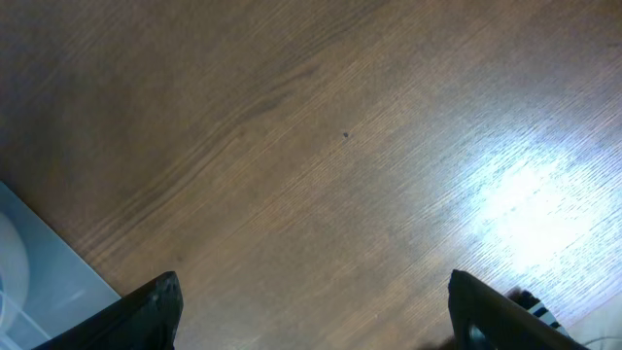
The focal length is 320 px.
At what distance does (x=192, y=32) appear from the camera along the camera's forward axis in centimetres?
31.6

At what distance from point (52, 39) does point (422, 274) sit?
457 millimetres

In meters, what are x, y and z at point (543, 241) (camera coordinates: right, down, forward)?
(0.242, 0.070, 0.321)

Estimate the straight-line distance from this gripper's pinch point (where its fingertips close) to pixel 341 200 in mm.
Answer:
235

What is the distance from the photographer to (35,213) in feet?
1.130

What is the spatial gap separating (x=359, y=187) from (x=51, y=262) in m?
0.350

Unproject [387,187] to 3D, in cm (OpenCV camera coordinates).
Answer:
(8.1, 1.4, 32.3)

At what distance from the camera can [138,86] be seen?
1.065ft

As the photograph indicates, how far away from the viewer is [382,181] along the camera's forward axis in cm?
32.2

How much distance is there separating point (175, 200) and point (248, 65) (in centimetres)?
16.1

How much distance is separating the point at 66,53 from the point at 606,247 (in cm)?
59.0

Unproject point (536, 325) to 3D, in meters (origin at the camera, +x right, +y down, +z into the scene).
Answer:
(0.046, 0.031, 0.063)

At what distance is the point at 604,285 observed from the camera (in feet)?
1.058

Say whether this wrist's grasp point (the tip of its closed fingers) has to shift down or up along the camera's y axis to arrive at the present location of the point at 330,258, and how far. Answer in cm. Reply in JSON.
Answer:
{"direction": "down", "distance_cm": 5.4}

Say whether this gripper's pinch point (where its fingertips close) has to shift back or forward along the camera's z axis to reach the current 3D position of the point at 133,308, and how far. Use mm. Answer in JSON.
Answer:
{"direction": "back", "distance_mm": 23}

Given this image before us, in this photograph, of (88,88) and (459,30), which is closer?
(459,30)

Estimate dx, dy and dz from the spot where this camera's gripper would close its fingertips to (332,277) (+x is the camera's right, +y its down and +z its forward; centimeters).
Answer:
(2.7, 7.6, 24.1)

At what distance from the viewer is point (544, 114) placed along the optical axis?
307 mm

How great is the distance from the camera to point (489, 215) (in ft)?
1.052

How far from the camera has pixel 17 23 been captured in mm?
325

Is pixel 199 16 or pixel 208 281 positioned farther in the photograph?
pixel 208 281

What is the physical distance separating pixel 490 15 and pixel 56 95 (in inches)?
17.62

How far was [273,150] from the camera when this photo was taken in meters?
0.325

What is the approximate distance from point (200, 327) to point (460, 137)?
344 mm
